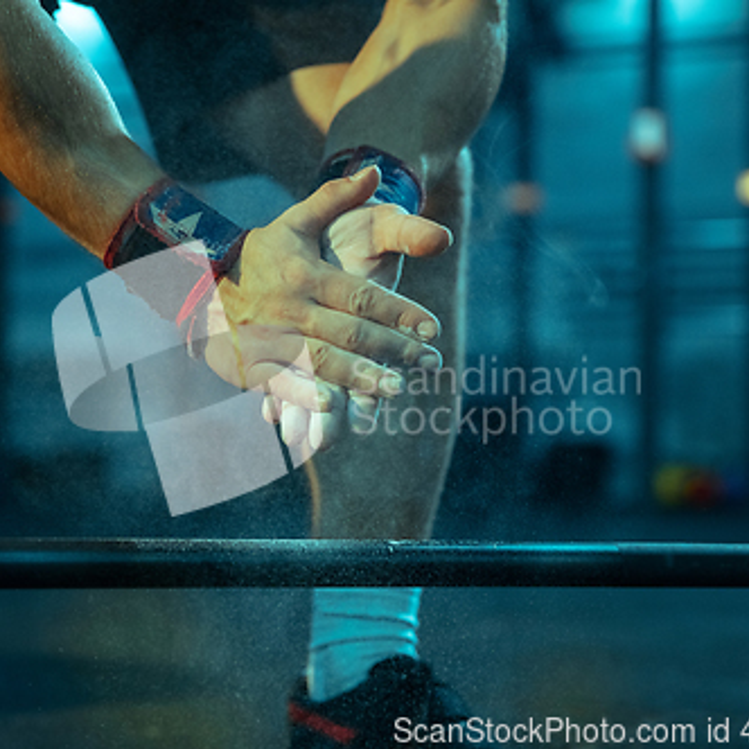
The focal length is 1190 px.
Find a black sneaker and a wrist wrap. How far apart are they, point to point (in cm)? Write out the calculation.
Black sneaker: at (384, 714), depth ≈ 88.7 cm
Wrist wrap: at (181, 235), depth ≈ 76.1 cm
Difference across the image ≈ 36.8 cm
Depth difference = 88.7 − 76.1 = 12.6 cm
Straight-line distance = √(difference across the image² + depth difference²) = √(36.8² + 12.6²) = 38.9 cm
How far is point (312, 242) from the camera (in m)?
0.75
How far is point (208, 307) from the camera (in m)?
0.78
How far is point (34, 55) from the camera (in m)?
0.78
